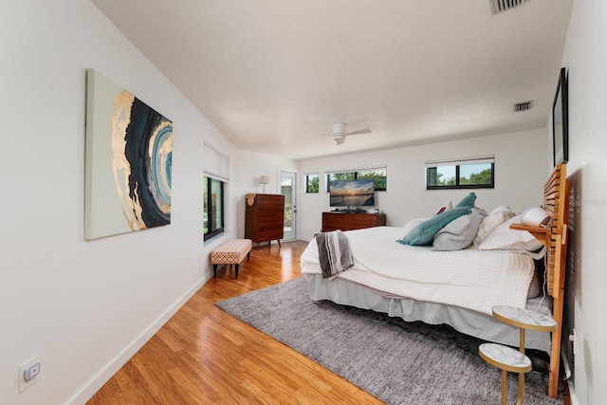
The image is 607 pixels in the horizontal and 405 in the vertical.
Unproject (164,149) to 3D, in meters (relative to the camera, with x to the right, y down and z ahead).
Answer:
(-1.25, -0.48, 2.34)

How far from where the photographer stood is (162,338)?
2.17 meters

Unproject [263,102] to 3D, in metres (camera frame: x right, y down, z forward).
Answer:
(-0.47, -1.16, 3.04)

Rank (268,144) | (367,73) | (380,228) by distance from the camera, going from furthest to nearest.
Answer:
(268,144), (380,228), (367,73)

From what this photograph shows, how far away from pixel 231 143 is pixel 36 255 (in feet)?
13.9

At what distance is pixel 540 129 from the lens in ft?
13.4

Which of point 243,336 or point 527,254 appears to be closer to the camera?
point 527,254

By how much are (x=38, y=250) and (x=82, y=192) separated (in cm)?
38

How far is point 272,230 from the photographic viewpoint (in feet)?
19.8

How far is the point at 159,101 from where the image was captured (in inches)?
91.5

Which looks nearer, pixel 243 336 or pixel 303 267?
pixel 243 336

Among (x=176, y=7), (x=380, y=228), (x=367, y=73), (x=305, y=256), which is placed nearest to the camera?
(x=176, y=7)

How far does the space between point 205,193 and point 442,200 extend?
436 cm

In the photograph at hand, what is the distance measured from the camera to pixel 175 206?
2.70 meters

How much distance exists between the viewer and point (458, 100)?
2980mm

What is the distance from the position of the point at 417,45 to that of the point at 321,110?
1.49 m

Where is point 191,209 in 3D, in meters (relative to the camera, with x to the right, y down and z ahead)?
(-1.35, 0.08, 3.12)

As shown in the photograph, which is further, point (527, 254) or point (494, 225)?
point (494, 225)

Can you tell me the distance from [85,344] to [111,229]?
26.3 inches

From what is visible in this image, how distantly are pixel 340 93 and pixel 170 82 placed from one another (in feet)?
5.60

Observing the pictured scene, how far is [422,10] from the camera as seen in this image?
5.19 ft

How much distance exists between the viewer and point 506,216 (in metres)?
2.16

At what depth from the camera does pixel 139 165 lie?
1.96 metres
